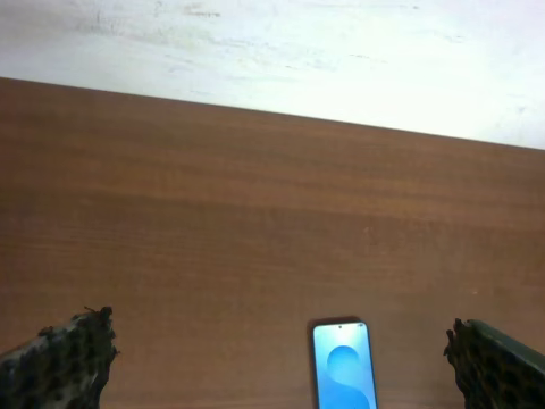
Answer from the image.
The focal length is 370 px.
Which is farther away in this picture, the point at (10,393) or the point at (445,339)?
=> point at (445,339)
Along the viewing direction, how far away is the point at (65,215)? Give it in cm. No need to be exact.
=> 47
How far off is the point at (16,332) from whoever took this picture? Give it in cm. No need to be exact.
=> 43
Which one is closer to the lens, the point at (15,73) or the point at (506,348), in this image?
=> point at (506,348)
